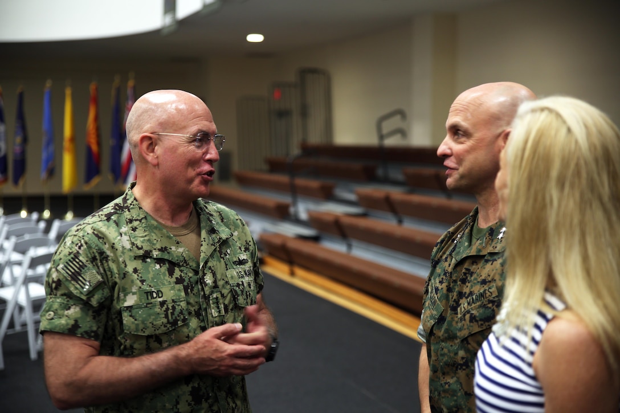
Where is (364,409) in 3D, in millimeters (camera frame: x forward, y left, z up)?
(3635, -332, -1229)

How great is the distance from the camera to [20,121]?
1120 centimetres

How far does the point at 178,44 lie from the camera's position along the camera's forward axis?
1034 cm

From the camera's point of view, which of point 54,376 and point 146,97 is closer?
point 54,376

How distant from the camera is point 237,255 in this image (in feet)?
5.90

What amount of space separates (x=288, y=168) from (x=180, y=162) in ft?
31.2

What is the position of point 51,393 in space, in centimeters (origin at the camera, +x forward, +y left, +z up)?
(150, 65, -47)

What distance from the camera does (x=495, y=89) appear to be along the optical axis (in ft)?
5.13

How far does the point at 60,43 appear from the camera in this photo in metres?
10.9

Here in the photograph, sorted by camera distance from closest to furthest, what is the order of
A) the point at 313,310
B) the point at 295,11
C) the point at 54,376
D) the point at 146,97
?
1. the point at 54,376
2. the point at 146,97
3. the point at 313,310
4. the point at 295,11

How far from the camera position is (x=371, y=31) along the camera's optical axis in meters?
9.92

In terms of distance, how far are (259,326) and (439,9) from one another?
7198 millimetres

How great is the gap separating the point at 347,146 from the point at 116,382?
8926mm

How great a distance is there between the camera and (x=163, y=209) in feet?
5.69

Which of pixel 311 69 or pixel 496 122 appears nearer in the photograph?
pixel 496 122

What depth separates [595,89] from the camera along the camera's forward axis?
646 centimetres

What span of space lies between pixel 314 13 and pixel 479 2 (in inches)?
80.9

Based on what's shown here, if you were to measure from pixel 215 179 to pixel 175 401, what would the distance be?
40.4 ft

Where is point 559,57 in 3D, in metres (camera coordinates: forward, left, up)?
(6.87, -2.85, 1.70)

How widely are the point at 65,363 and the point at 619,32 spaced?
637 centimetres

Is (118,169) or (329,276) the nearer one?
(329,276)

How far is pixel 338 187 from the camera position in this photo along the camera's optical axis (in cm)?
954

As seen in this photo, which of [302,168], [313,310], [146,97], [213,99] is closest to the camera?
[146,97]
